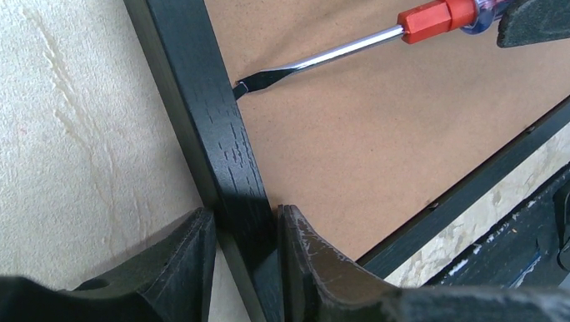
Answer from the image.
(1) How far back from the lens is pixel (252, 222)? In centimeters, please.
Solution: The camera is 14.1 centimeters from pixel (252, 222).
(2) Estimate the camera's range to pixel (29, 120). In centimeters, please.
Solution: The camera is 11.1 centimeters from pixel (29, 120).
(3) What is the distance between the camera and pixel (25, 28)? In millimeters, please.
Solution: It's roughly 106 millimeters from the lens.
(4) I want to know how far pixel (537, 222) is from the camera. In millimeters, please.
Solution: 352 millimeters, roughly.
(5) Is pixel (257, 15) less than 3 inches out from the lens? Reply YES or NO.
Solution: NO.
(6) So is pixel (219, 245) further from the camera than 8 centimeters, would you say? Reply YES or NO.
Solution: YES.
